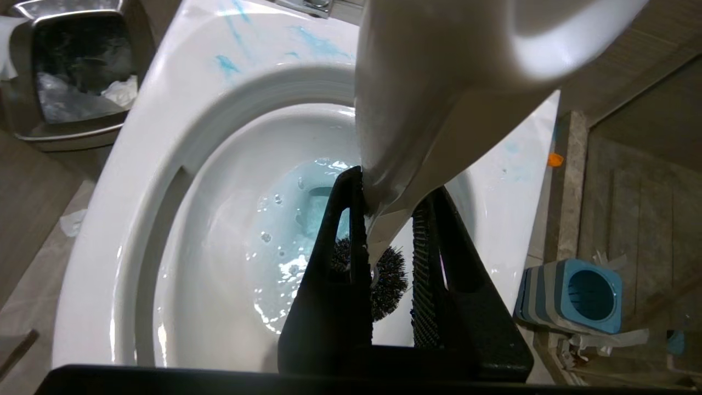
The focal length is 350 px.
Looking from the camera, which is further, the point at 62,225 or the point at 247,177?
the point at 62,225

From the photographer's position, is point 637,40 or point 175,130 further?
point 637,40

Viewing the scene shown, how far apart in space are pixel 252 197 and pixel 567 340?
63.1 cm

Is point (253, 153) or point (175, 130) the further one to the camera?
point (253, 153)

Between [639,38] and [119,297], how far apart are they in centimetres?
84.8

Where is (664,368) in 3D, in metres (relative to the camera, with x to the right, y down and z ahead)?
(0.429, 0.237, 0.474)

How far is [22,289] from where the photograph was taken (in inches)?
25.01

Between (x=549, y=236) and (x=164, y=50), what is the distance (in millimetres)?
775

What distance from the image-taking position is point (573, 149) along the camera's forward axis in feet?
2.59

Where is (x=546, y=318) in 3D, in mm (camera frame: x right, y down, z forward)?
(330, 207, 590)

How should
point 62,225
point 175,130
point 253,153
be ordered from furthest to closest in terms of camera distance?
1. point 62,225
2. point 253,153
3. point 175,130

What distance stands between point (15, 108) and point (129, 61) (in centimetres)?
19.9

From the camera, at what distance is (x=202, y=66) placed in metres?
0.33

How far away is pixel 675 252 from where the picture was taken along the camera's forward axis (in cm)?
77.5

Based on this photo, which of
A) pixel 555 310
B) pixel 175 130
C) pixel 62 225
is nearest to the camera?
pixel 175 130

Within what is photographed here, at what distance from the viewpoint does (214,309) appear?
0.38 metres

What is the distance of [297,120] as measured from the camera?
411mm

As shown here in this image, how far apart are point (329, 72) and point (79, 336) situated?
1.010 ft

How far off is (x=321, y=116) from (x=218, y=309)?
0.799 ft

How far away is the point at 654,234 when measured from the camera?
0.78 m

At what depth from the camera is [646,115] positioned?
73.7 centimetres

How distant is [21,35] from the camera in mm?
437

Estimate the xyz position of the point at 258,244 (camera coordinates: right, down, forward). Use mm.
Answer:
(-117, 60, 437)
